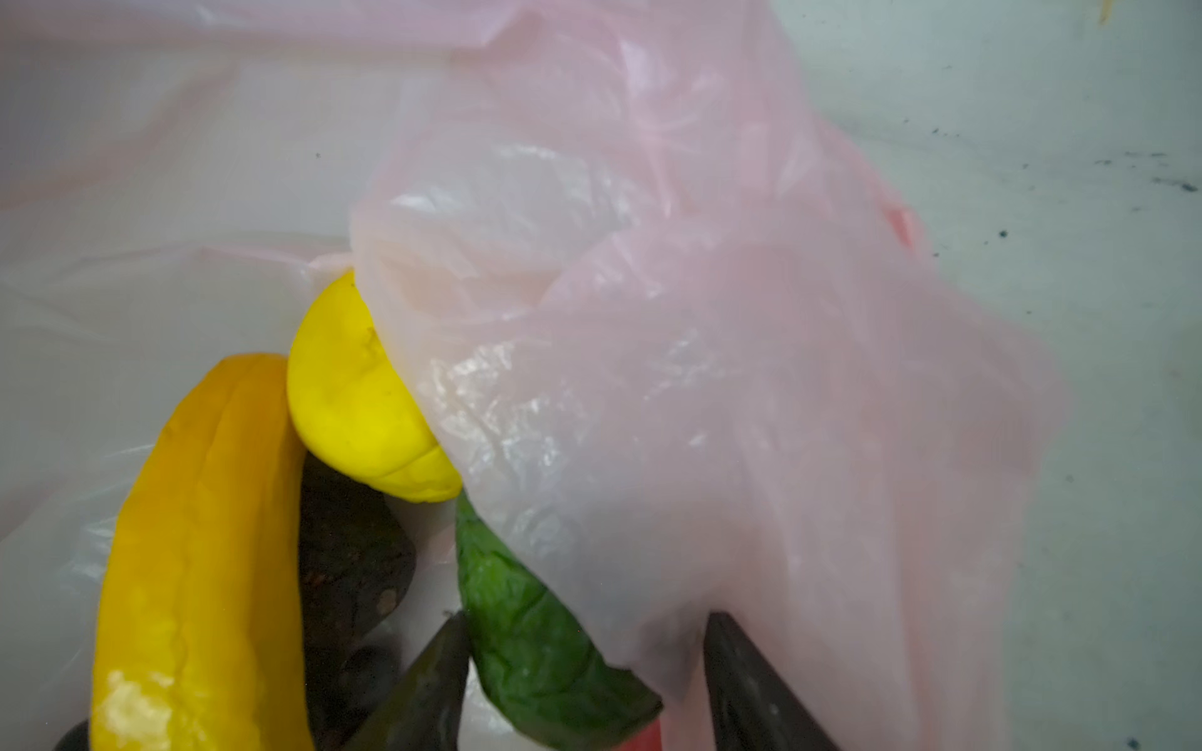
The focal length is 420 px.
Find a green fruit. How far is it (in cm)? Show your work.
Location: (573, 702)
Edges: (480, 679), (561, 603)
Span in pixels = √((561 − 480)² + (679 − 603)²) = 111 px
Physical span ≈ 2.3 cm
Distance = focal length × physical span ÷ span in pixels = 420 × 2.3 ÷ 111 = 8.7 cm
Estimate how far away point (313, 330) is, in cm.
11.3
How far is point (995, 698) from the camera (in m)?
0.111
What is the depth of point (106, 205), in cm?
25.5
